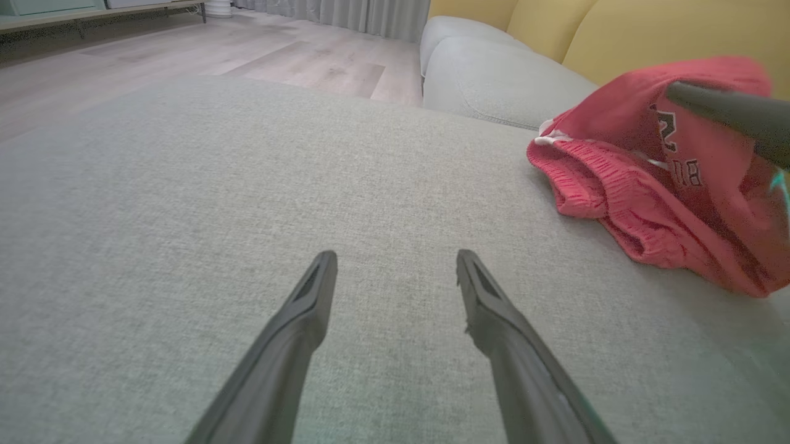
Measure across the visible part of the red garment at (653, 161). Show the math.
Real size ≈ 13.3 cm
Edge pixels: (641, 69), (668, 268)
Size in the image = √((668 − 641)² + (268 − 69)²) = 201 px
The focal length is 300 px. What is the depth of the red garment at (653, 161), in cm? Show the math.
Distance from the camera = focal length × real size / size in the image = 300 × 13.3 / 201 = 19.9 cm
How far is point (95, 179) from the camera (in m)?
0.188
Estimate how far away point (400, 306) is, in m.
0.155
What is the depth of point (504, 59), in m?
0.909
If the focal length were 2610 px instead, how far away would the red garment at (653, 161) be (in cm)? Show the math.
Distance from the camera = focal length × real size / size in the image = 2610 × 13.3 / 201 = 172.7 cm
